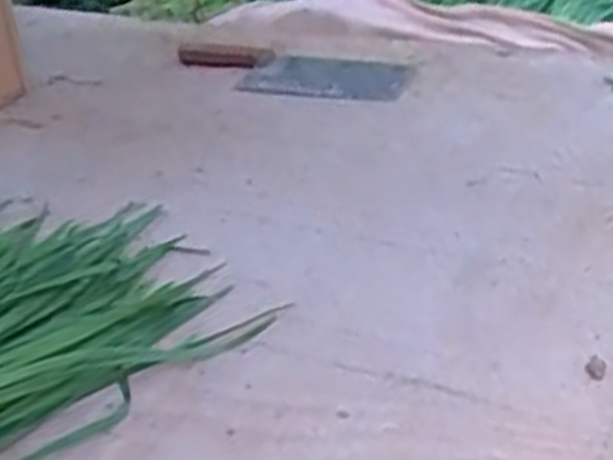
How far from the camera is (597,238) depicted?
0.727 m

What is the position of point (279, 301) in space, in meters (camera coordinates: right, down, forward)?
(-0.019, 0.051, 0.687)

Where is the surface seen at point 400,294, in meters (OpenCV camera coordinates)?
(0.066, 0.045, 0.679)

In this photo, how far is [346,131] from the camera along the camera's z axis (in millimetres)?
926

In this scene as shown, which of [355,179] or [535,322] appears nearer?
[535,322]

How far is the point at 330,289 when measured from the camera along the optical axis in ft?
2.271

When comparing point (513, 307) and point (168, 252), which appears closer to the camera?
point (513, 307)

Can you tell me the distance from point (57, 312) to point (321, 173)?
0.277 meters

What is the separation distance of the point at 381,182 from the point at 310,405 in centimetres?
28.7

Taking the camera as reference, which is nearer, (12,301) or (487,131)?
(12,301)

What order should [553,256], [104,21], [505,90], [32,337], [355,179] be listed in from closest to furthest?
[32,337], [553,256], [355,179], [505,90], [104,21]

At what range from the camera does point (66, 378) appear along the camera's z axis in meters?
0.612

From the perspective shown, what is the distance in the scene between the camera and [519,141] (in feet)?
2.842

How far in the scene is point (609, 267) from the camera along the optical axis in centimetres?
69.2

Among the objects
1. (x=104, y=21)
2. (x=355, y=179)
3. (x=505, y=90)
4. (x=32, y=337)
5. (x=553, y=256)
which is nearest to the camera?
(x=32, y=337)

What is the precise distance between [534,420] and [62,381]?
0.288 metres

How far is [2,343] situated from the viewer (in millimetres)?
627

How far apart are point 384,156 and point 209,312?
0.264 metres

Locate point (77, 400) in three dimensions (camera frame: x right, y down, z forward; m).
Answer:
(-0.143, 0.106, 0.608)

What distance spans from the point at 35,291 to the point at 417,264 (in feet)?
0.907

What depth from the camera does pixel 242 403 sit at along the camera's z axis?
0.601 m

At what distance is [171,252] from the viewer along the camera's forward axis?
76.1 centimetres

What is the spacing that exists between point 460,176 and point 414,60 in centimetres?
27.9
